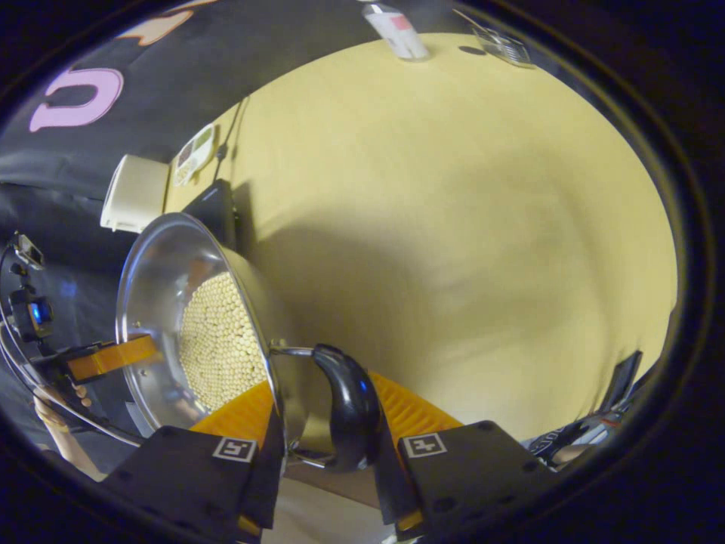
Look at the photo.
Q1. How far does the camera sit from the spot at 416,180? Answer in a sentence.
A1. The range from the camera to the spot at 416,180 is 24.2 centimeters.

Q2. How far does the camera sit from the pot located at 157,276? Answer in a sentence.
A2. The range from the camera to the pot located at 157,276 is 21.1 centimeters.

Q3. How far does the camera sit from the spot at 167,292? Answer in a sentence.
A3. The range from the camera to the spot at 167,292 is 22.2 centimeters.

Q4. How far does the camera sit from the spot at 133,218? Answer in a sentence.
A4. The range from the camera to the spot at 133,218 is 38.0 centimeters.

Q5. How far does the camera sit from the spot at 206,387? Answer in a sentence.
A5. The range from the camera to the spot at 206,387 is 20.3 centimeters.

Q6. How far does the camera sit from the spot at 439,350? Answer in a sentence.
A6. The range from the camera to the spot at 439,350 is 22.2 centimeters.

